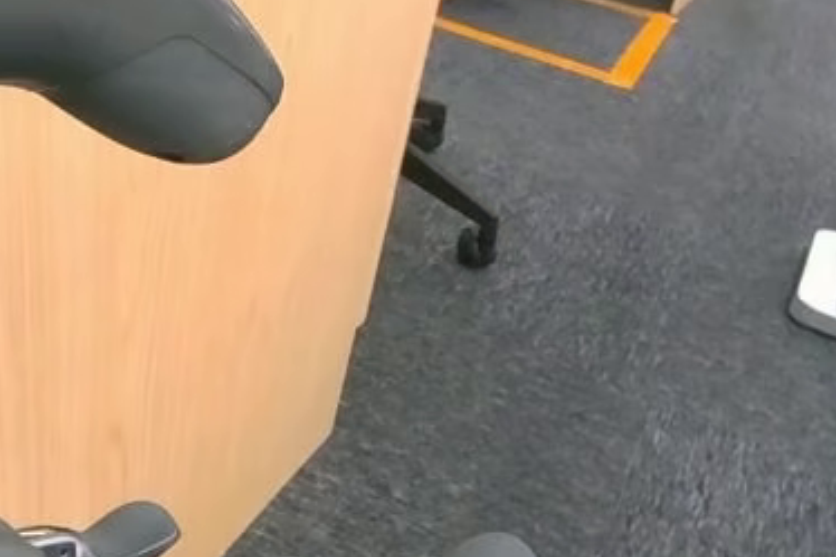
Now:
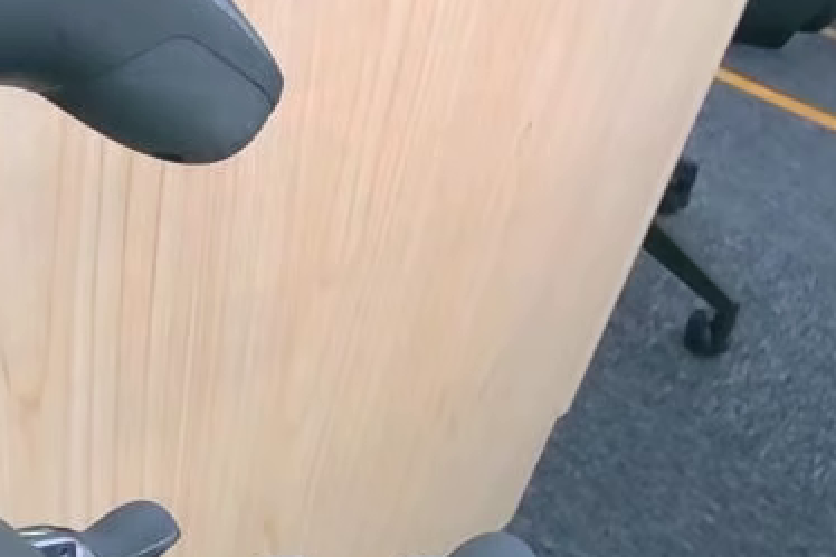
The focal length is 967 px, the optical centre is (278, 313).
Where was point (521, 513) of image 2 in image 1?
[339, 424]
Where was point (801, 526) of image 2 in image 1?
[575, 396]
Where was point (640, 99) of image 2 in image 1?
[380, 18]
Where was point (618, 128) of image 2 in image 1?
[365, 45]
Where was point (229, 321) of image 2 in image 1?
[58, 223]
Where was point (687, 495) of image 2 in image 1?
[479, 386]
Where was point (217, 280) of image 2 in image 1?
[44, 183]
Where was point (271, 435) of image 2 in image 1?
[108, 337]
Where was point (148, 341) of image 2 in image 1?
out of view
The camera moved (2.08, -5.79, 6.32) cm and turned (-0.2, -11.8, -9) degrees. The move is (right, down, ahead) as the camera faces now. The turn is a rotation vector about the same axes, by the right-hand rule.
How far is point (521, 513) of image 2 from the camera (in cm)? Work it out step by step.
In image 1: (339, 424)
Lens distortion: small
Without the rotation = (339, 424) rotated by (0.2, 11.8, 9) degrees = (525, 449)
Parallax in y = 449 - 513 = -64 px
Pixels from centre = 449 - 313 = 136 px
Depth = (focal length * move down - pixels from centre * move ahead) / parallax = (967 * (-5.79) - 136 * 6.32) / (-64) = (-5598.93 - 859.52) / (-64) = -6458.45 / (-64) = 100.9 cm
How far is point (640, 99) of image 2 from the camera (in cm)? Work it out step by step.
In image 1: (380, 18)
Lens distortion: small
Without the rotation = (380, 18) rotated by (0.2, 11.8, 9) degrees = (637, 36)
Parallax in y = 36 - 99 = -63 px
Pixels from centre = 36 - 313 = -277 px
Depth = (focal length * move down - pixels from centre * move ahead) / parallax = (967 * (-5.79) - (-277) * 6.32) / (-63) = (-5598.93 - (-1750.64)) / (-63) = -3848.29 / (-63) = 61.1 cm
